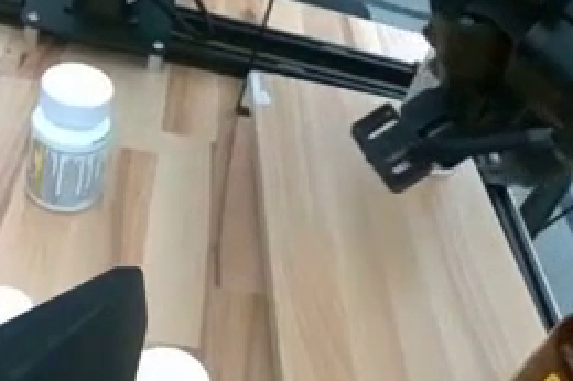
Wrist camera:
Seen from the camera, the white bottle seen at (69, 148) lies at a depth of 45.8 cm.
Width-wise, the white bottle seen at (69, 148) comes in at 4.8 cm.
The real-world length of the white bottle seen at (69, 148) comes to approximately 10.2 cm.
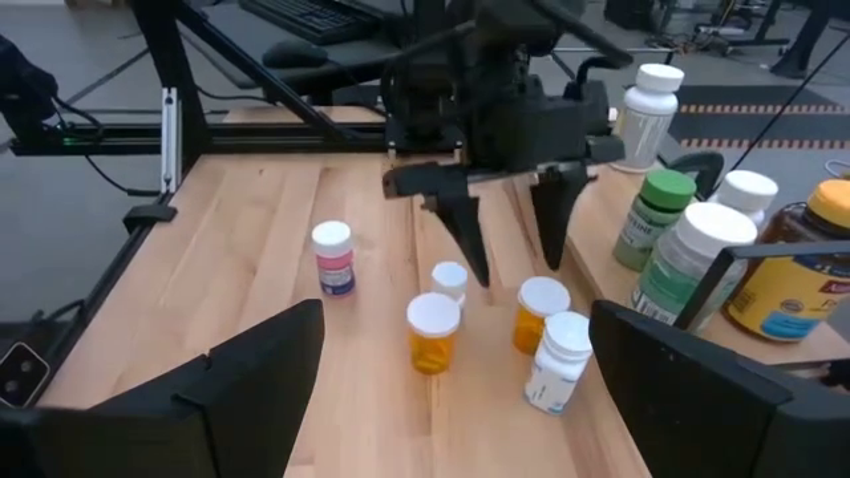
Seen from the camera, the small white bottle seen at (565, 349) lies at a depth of 32.7 cm.
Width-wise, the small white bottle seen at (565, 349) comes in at 3.8 cm.
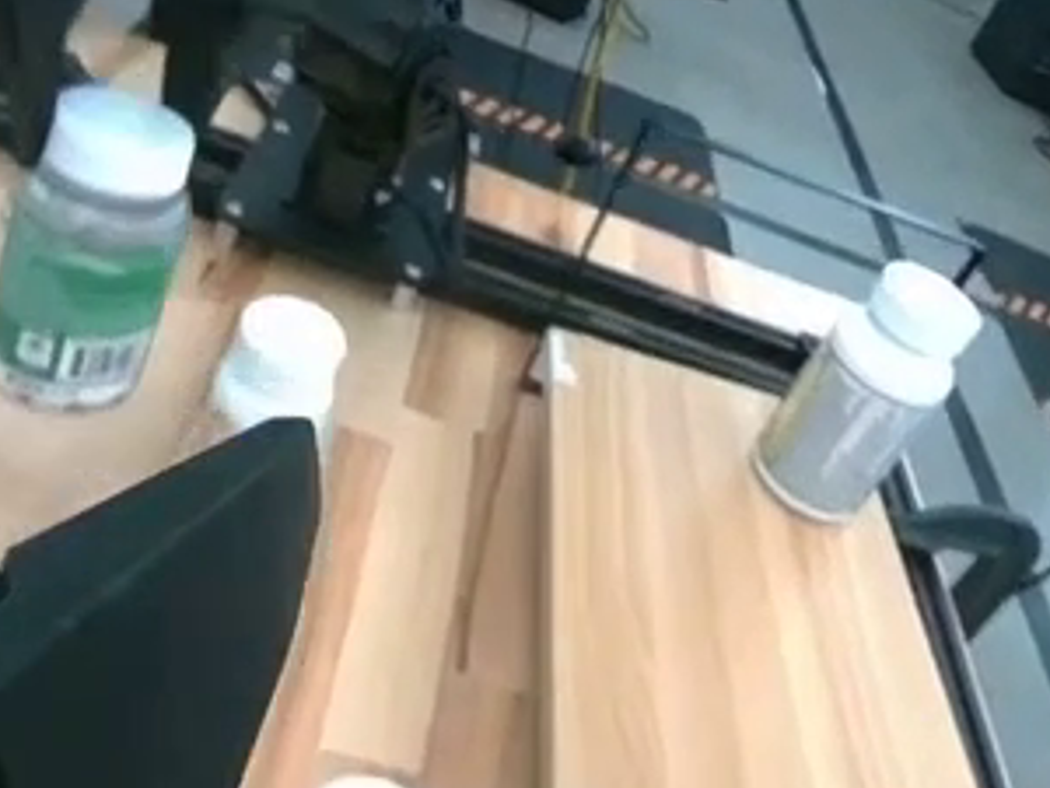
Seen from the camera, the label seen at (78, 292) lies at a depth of 40.6 cm.
